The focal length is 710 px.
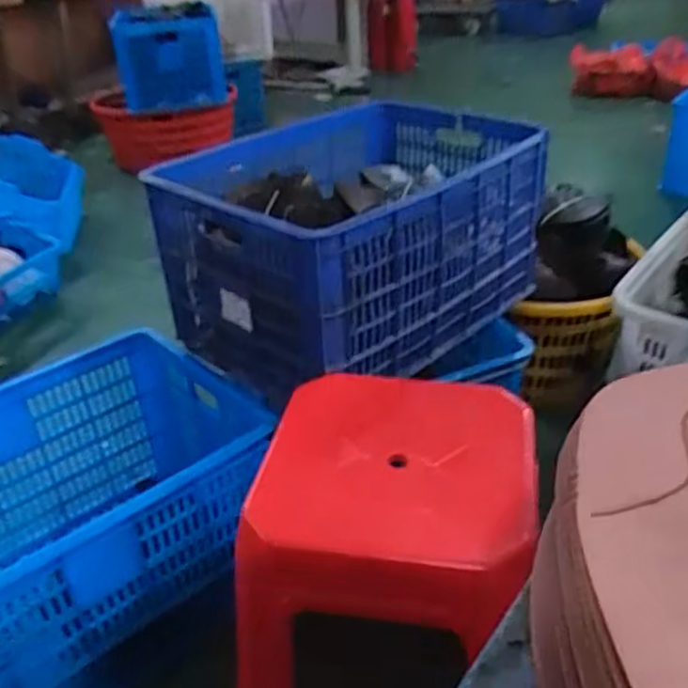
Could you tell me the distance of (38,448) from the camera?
1274 mm

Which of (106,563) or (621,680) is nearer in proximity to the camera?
(621,680)

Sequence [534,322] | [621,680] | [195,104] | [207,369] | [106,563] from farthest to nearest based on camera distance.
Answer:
[195,104]
[534,322]
[207,369]
[106,563]
[621,680]

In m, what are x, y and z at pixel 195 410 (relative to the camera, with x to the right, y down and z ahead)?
(-0.271, 0.120, 1.291)

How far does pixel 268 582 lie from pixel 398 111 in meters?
1.00

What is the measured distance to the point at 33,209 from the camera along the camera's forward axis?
7.531 ft

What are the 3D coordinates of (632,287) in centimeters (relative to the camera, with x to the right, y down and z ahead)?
(59.0, -11.6, 145.4)

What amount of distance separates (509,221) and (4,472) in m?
0.99

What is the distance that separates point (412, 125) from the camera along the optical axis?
4.750 ft

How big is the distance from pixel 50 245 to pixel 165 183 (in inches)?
50.46

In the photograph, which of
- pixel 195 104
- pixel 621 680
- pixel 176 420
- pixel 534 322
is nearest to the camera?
pixel 621 680

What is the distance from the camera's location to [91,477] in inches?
54.08

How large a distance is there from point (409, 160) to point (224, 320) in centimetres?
65.2

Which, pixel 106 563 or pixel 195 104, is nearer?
pixel 106 563

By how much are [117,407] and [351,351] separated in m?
0.57

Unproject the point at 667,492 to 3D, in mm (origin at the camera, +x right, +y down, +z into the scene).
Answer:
(117, 53, 256)

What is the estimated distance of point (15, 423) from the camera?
1.25m

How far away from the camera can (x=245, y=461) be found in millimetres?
1054

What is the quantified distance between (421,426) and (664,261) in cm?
108.0

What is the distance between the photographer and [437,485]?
784 mm

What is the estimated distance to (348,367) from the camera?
3.353 feet

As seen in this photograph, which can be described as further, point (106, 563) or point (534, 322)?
point (534, 322)

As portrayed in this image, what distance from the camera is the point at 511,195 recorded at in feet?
4.16
